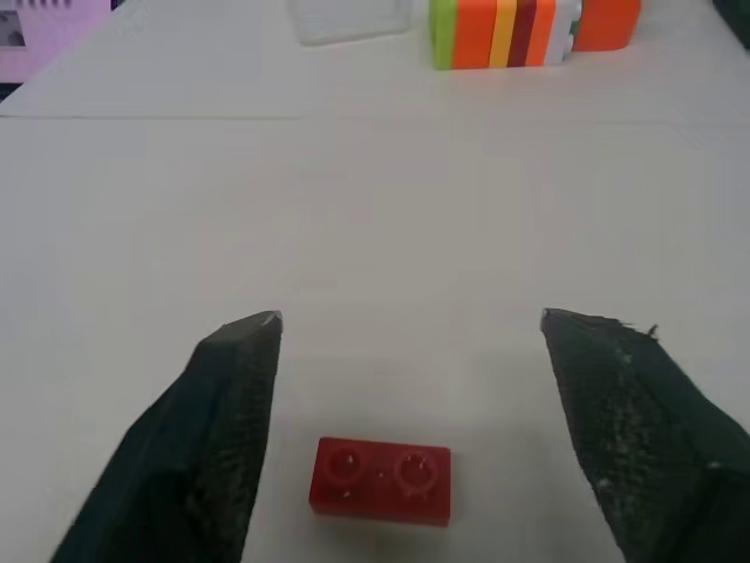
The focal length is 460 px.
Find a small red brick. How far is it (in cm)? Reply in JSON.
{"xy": [382, 480], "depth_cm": 11.1}
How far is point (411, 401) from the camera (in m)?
0.13
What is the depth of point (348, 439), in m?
0.12
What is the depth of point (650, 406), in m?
0.07
